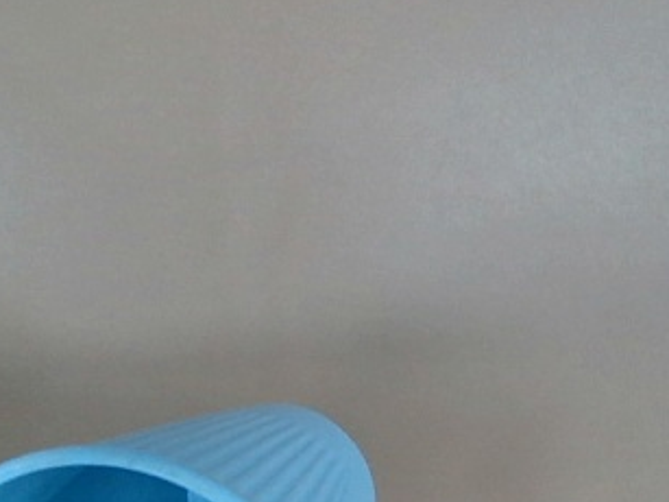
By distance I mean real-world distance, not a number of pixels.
direct distance the spot at pixel [116, 190]–the spot at pixel [64, 391]: 0.155 metres
real distance the spot at pixel [27, 256] to the spot at pixel [181, 256]: 0.116 metres
camera range to the spot at pixel [351, 3]: 0.604 metres
viewer distance to the spot at pixel [417, 354]: 0.606 metres
the spot at pixel [393, 118] distance from the spot at pixel [351, 3]: 0.084 metres
camera depth of the spot at pixel [116, 190]: 0.629 metres
